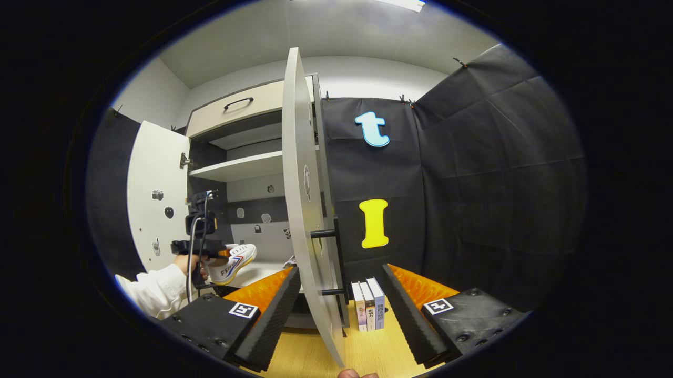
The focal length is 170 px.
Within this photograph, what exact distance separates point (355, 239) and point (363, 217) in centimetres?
15.7

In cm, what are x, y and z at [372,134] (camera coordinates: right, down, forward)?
(21.6, -41.1, 96.5)

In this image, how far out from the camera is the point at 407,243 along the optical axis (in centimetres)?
94.8

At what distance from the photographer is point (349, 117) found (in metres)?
0.981

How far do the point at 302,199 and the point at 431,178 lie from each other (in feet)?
3.171

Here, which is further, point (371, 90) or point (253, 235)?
point (371, 90)

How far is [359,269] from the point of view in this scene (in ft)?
3.054

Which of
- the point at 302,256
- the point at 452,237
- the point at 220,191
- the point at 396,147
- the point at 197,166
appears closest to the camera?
the point at 302,256

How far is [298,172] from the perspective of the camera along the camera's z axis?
17.2 cm

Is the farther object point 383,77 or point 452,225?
point 383,77

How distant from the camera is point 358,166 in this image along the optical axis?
957 millimetres

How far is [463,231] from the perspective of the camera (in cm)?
66.9

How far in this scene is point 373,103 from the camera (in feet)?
3.333

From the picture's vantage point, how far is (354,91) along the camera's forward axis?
103.6 cm

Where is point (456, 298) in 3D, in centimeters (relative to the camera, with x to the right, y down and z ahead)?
(6.8, 6.9, 6.0)

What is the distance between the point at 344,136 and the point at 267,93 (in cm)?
59.6

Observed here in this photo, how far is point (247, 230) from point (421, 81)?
1.888m

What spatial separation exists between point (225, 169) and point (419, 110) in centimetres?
121.8

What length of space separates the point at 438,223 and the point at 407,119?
0.822m

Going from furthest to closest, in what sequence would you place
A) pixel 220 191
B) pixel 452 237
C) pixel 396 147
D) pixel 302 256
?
pixel 396 147 → pixel 452 237 → pixel 220 191 → pixel 302 256

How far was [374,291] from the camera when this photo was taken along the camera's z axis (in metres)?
0.505

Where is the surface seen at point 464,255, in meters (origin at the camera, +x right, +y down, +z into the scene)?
(0.657, 0.367, 0.636)

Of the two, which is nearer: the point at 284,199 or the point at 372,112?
the point at 284,199
